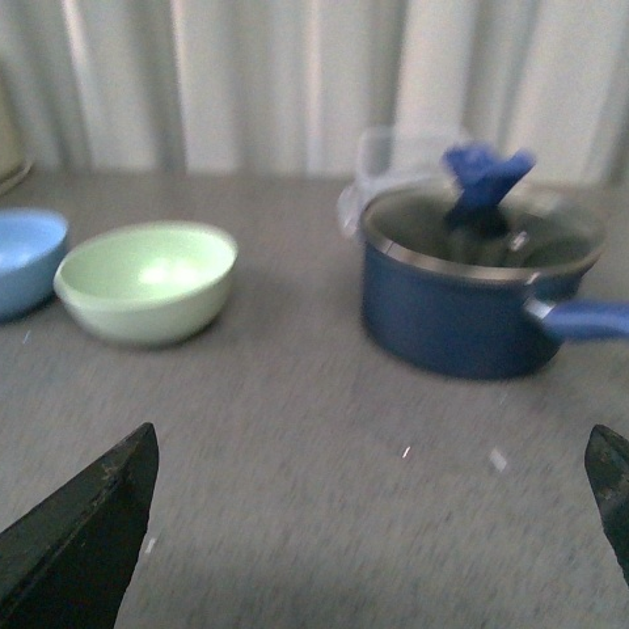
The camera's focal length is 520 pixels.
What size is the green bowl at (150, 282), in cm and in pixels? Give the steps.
Real span ≈ 12.6 cm
Opposite edges: (54, 283), (229, 283)
Span in pixels = 229 − 54 = 175 px
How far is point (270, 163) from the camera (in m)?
0.772
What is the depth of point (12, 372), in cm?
37.5
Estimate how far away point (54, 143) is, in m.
0.787
